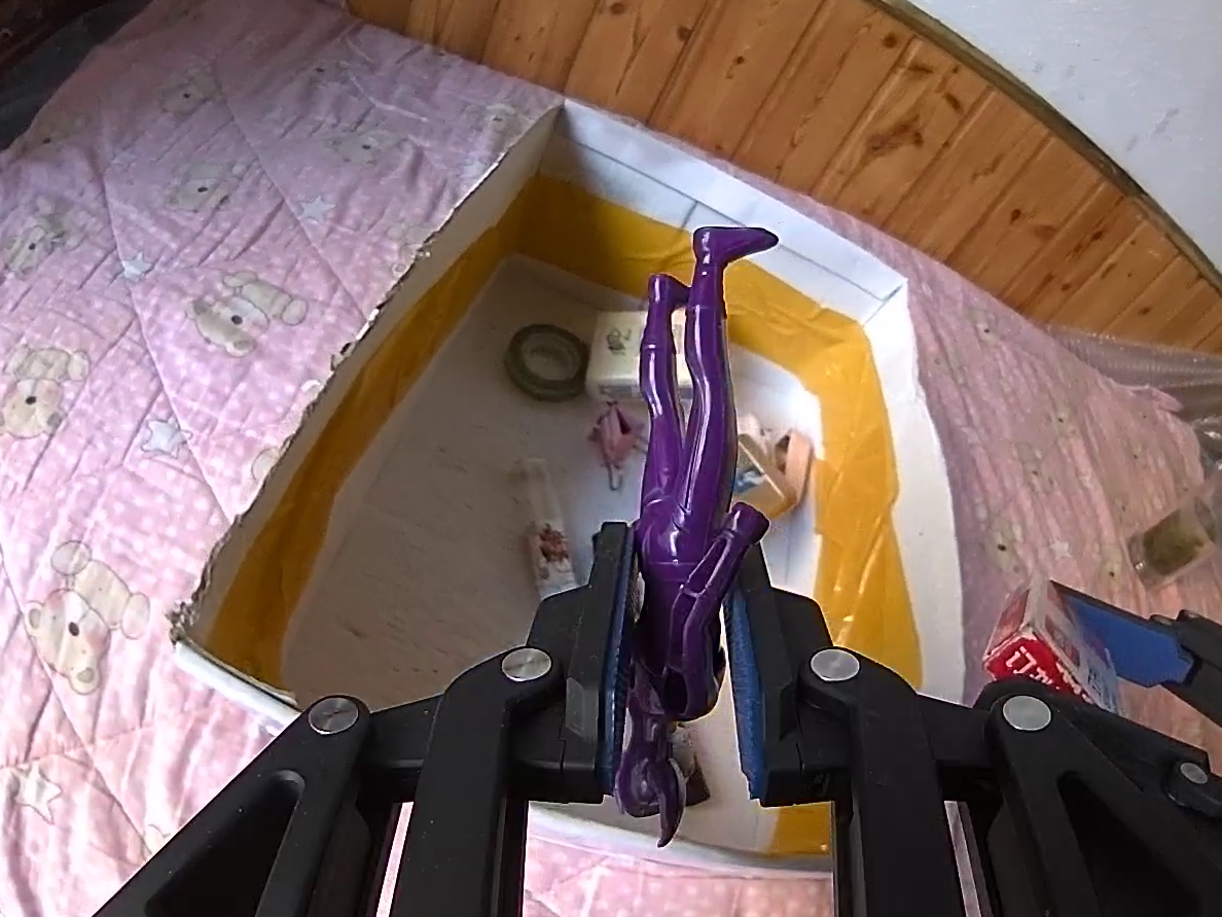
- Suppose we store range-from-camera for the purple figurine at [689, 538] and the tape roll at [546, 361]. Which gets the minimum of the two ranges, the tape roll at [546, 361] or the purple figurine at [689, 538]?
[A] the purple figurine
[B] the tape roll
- A
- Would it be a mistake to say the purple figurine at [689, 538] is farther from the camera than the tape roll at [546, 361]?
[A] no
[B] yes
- B
